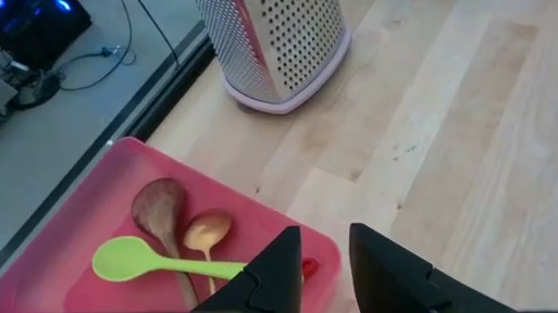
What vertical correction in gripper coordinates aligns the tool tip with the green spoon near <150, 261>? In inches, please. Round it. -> Down: 5in.
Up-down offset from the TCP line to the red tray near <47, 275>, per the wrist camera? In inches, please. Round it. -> Down: 6in.
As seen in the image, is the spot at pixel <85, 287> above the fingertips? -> No.
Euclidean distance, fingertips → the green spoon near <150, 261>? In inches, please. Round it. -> Around 11in.
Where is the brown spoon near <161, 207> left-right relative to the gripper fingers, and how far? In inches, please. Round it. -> Left: 6in.
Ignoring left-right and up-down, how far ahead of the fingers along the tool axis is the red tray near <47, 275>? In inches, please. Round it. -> Around 8in.
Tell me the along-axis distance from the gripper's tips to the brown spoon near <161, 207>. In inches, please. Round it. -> Around 9in.
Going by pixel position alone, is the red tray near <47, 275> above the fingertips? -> No.
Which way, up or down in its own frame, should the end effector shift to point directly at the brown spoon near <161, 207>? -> Down.
